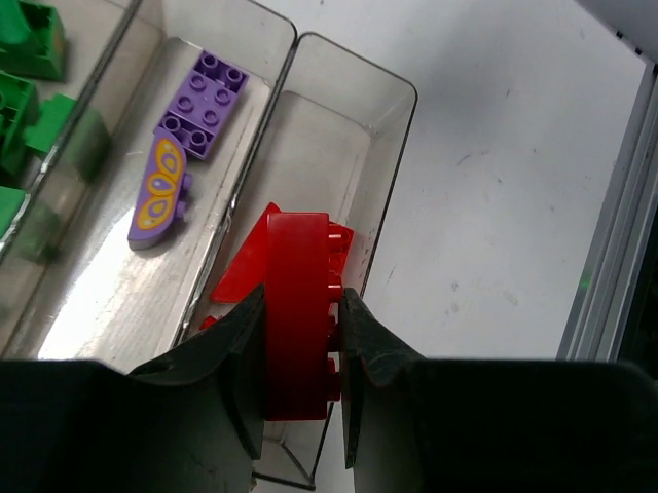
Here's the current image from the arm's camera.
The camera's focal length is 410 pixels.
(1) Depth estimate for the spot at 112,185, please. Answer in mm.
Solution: 234 millimetres.
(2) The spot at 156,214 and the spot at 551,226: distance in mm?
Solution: 306 millimetres.
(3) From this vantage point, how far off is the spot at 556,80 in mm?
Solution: 367 millimetres.
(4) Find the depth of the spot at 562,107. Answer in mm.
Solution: 364 millimetres.
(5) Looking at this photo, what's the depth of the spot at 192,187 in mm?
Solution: 249 millimetres.
